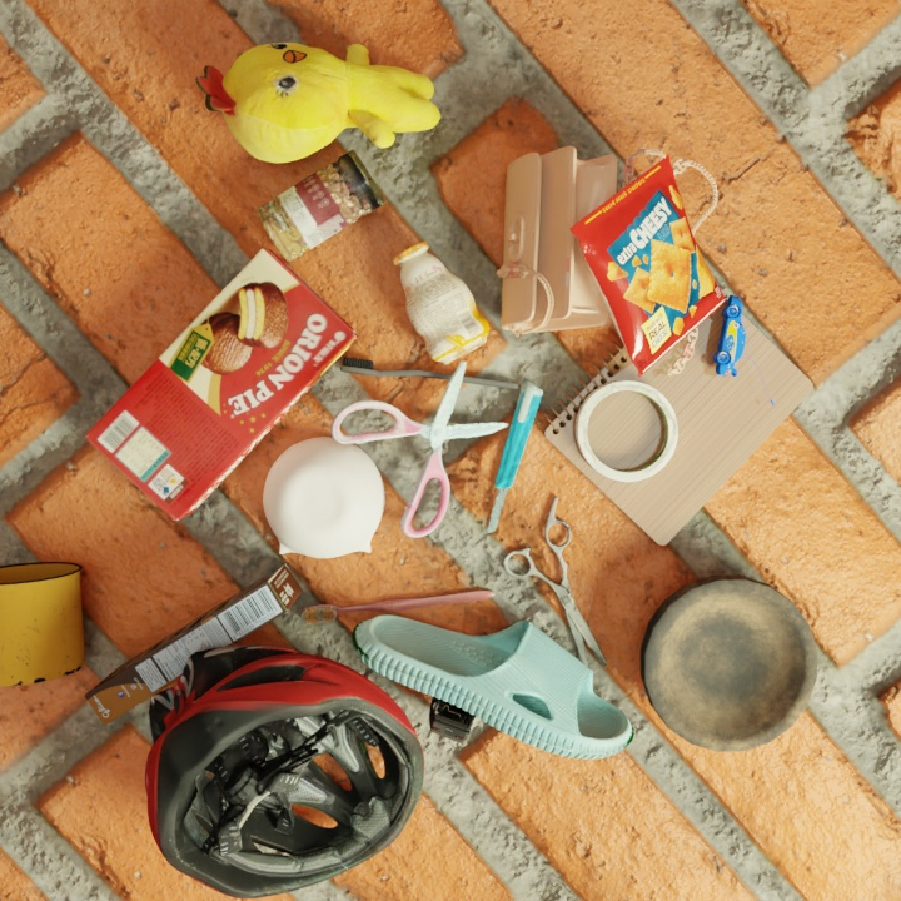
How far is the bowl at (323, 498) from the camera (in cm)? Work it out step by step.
Edges: (261, 498), (385, 498)
True span: about 11.4 cm
Span in pixels = 385 - 261 = 124 px
Focal length: about 1150 px
Depth = focal length * true span / span in pixels = 1150 * 11.4 / 124 = 105.7 cm
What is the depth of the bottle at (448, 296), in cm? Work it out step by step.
Edges: (407, 247), (467, 354)
True span: about 11.2 cm
Span in pixels = sqrt((467 - 407)^2 + (354 - 247)^2) = 123 px
Depth = focal length * true span / span in pixels = 1150 * 11.2 / 123 = 104.7 cm
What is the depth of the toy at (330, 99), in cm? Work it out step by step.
Edges: (211, 110), (429, 78)
True span: about 19.5 cm
Span in pixels = sqrt((429 - 211)^2 + (110 - 78)^2) = 220 px
Depth = focal length * true span / span in pixels = 1150 * 19.5 / 220 = 101.9 cm
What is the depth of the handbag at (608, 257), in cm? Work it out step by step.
Edges: (503, 293), (724, 293)
True span: about 20.3 cm
Span in pixels = 724 - 503 = 221 px
Depth = focal length * true span / span in pixels = 1150 * 20.3 / 221 = 105.6 cm
